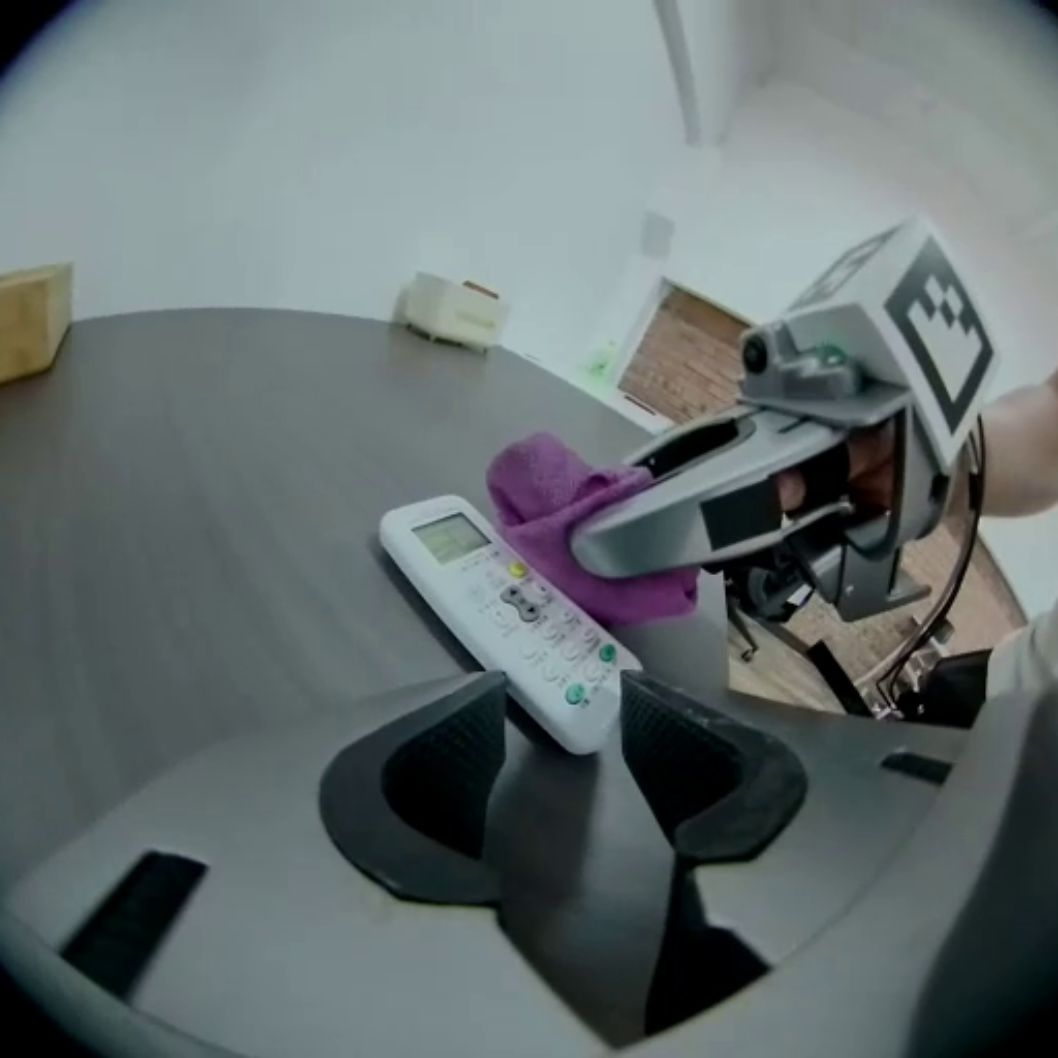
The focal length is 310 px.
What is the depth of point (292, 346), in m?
0.273
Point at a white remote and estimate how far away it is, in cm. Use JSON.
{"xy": [563, 666], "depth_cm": 11.1}
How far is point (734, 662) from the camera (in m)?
1.452
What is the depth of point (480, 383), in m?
0.450
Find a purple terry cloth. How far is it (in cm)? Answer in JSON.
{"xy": [544, 490], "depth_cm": 12.2}
